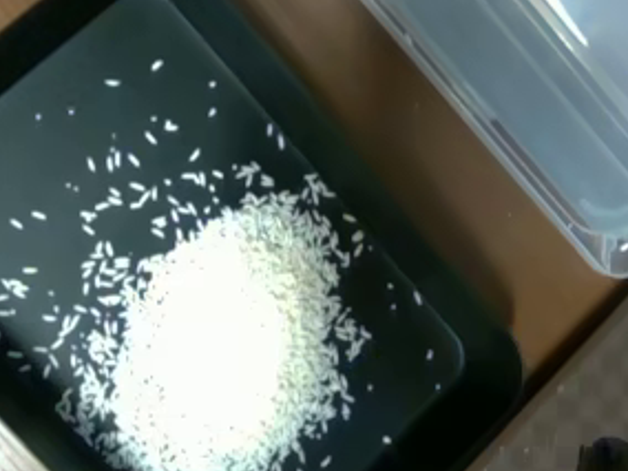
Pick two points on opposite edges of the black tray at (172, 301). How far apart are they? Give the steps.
Physical span ≈ 20.0 cm
Endpoints: (25, 441), (341, 141)
Apparent span = √((341 − 25)² + (441 − 141)²) = 436 px
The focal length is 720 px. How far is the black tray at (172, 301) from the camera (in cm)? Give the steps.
Depth = focal length × physical span ÷ apparent span = 720 × 20.0 ÷ 436 = 33.0 cm
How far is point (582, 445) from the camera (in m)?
0.369
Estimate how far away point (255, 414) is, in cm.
34.3
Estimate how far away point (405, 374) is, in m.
0.355
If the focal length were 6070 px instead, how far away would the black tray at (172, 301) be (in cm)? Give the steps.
Depth = focal length × physical span ÷ apparent span = 6070 × 20.0 ÷ 436 = 278.4 cm
